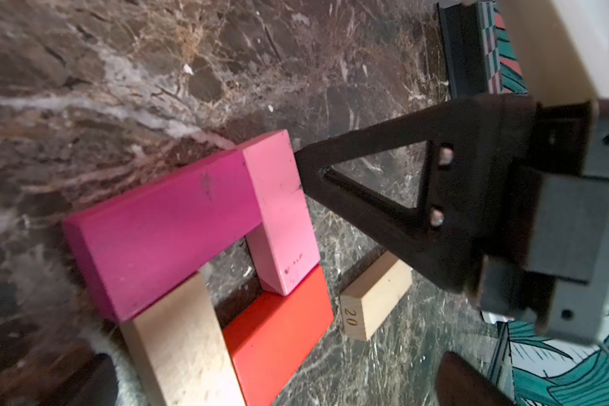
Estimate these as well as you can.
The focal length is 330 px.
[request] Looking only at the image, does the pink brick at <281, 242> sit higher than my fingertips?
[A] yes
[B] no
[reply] A
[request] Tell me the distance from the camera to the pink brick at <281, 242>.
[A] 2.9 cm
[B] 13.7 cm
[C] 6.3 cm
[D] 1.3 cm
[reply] B
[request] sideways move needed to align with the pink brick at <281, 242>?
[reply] Right: 0.4 cm
